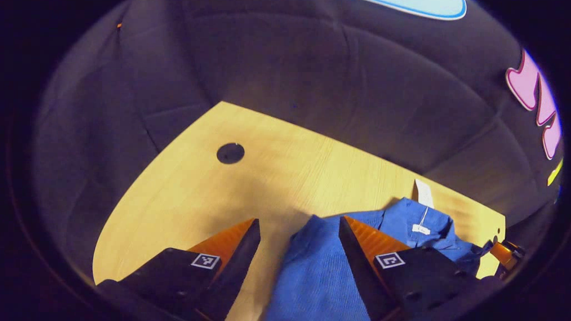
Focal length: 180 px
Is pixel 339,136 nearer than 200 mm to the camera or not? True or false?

False.

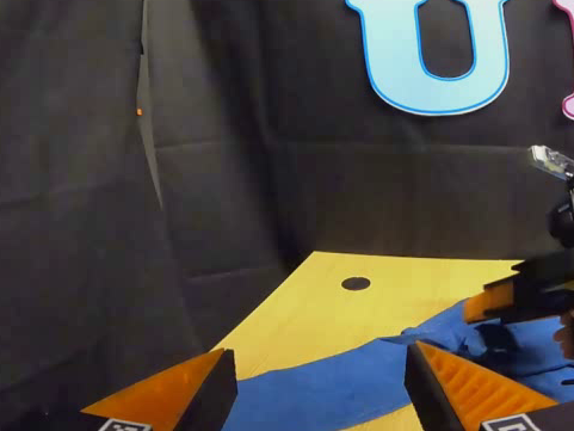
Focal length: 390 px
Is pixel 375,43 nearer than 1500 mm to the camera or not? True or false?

True.

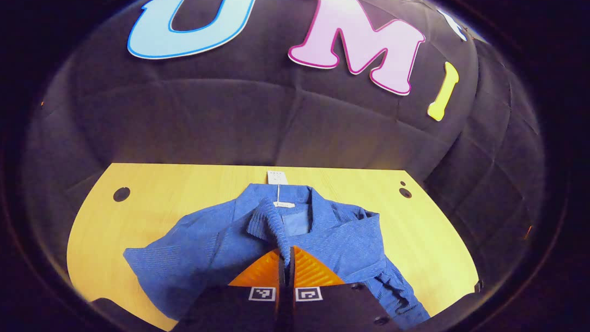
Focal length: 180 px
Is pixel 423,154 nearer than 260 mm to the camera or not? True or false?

False.

